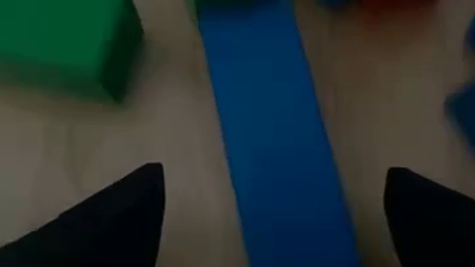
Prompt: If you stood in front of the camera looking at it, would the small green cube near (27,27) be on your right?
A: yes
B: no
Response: A

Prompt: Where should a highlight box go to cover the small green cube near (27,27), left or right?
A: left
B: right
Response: A

